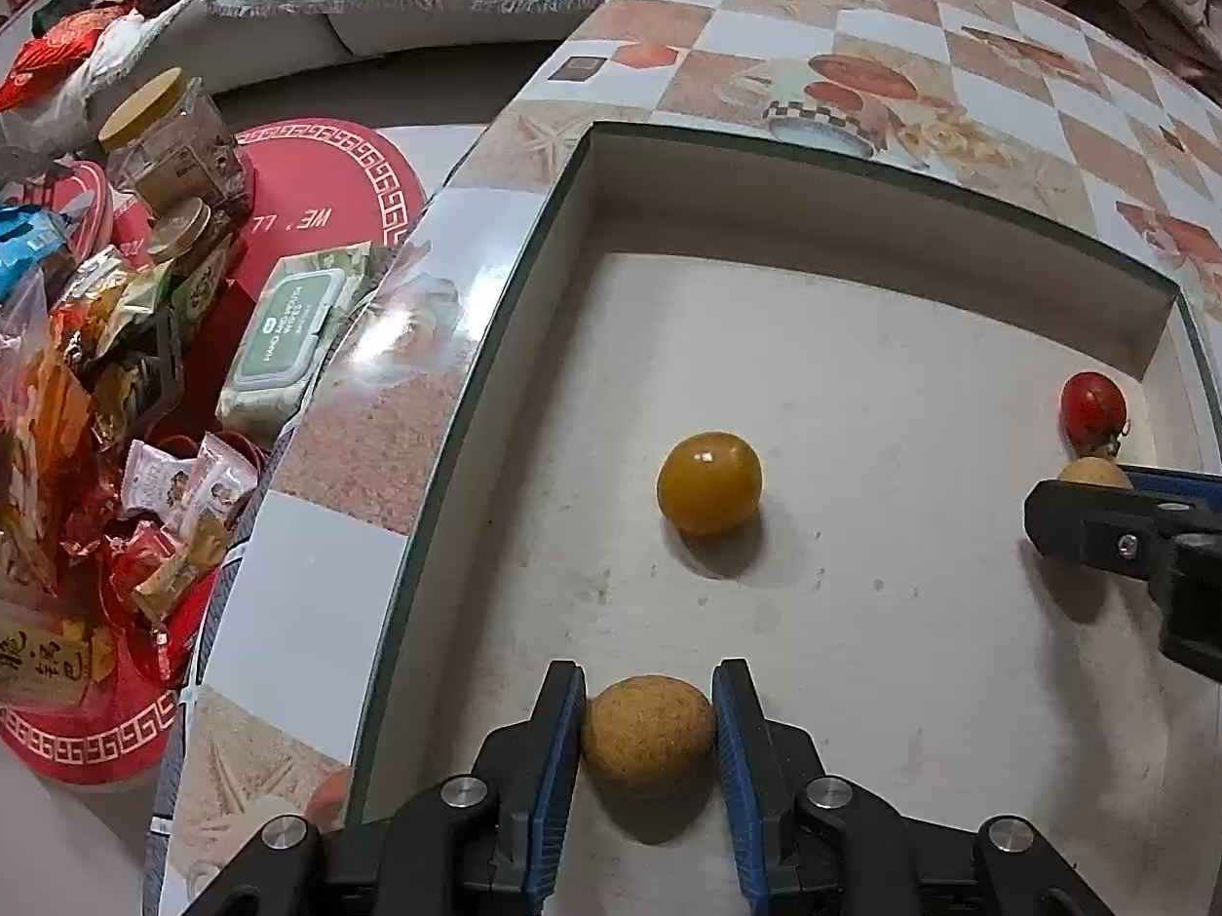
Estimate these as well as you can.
To make space for a caption beside the tan round fruit at column 648, row 730, away from the red tomato at column 1091, row 407, should the image be padded on the right or left edge? left
If a tape measure were stretched from the tan round fruit at column 648, row 730 to the red tomato at column 1091, row 407, which way would it unroll in the image, left or right? right
If the photo is revealed on screen with a downward wipe, which of the tan round fruit at column 648, row 730 or the yellow tomato at column 708, row 481 shows up first? the yellow tomato
